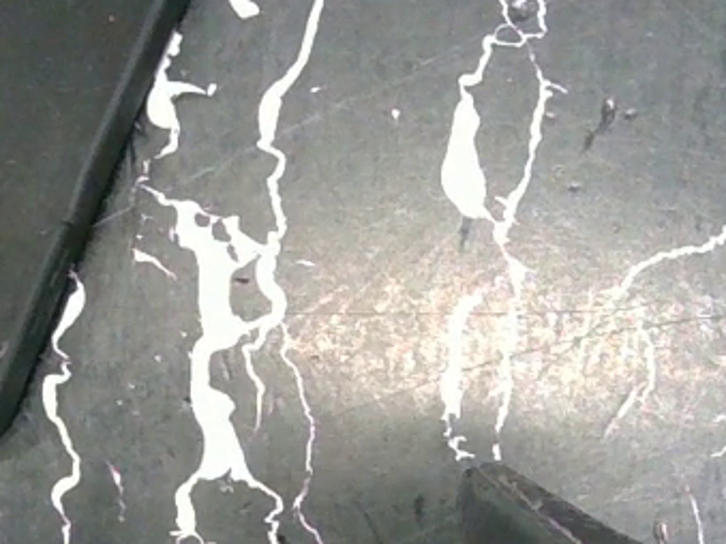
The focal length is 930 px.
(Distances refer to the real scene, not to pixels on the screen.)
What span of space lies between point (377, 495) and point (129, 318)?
6.8 cm

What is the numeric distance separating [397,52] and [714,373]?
9.4 centimetres

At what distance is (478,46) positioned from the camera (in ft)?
0.69

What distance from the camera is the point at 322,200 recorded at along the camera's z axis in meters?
0.21

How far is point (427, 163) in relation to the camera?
207mm

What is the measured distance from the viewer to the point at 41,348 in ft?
0.68

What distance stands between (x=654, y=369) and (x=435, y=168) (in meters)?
0.06

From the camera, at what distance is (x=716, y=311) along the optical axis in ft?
0.65

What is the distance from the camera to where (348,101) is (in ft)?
0.69

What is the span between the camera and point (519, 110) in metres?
0.21

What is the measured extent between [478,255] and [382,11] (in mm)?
58

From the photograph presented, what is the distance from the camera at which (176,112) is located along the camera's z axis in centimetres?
21.3

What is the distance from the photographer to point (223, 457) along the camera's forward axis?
0.20m

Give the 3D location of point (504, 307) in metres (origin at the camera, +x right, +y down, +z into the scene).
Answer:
(0.029, 0.008, 0.201)

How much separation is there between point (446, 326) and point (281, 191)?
0.153 feet

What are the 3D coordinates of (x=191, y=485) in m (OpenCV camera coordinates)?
(-0.038, 0.047, 0.199)

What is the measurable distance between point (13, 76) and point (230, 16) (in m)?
0.05

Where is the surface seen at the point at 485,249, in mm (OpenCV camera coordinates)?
(25, -4, 203)
